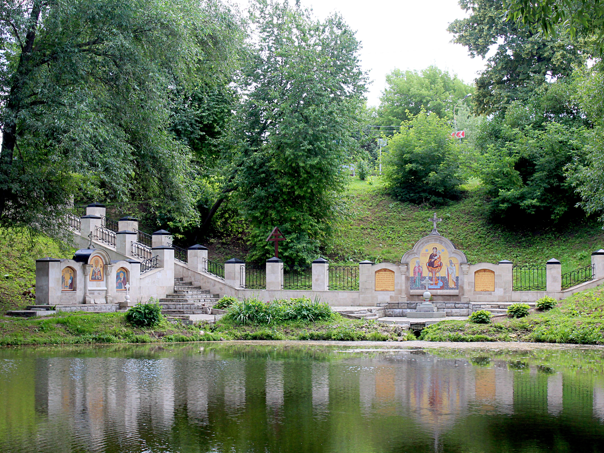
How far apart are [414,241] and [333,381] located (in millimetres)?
23970

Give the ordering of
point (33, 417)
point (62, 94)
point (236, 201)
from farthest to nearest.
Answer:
point (236, 201), point (62, 94), point (33, 417)

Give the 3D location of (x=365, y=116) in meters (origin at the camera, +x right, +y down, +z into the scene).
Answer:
(3.97, -6.86, 37.00)

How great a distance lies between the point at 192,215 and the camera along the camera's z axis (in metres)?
21.6

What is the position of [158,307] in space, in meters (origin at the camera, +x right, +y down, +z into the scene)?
(-4.19, 2.36, 17.33)

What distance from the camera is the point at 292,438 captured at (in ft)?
22.5

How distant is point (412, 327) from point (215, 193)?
17721mm

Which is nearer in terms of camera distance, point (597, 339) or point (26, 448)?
point (26, 448)

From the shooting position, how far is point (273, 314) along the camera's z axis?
18.0 m

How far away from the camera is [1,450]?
6.24 m

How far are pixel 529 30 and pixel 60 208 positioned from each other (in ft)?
48.7

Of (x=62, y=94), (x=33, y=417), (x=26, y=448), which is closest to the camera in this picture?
(x=26, y=448)

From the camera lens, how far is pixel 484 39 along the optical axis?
35804mm

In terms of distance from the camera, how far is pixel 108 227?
32.0m

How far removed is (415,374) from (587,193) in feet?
29.9

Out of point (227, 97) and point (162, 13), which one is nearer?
point (162, 13)

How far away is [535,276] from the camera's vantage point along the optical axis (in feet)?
93.8

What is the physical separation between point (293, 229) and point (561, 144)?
49.5ft

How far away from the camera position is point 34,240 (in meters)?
24.1

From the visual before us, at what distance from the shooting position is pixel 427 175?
38370 mm

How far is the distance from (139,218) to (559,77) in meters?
25.6

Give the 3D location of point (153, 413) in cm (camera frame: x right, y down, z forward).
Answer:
(-200, 252, 797)
